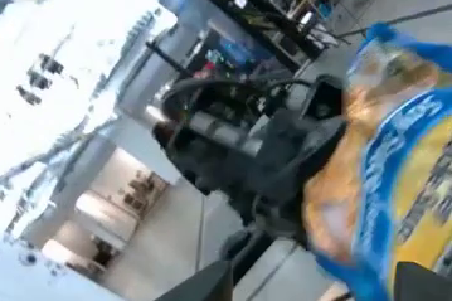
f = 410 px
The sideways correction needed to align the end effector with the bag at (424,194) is 0.051 meters to the right.
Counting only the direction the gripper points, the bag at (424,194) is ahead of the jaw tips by 0.064 meters.
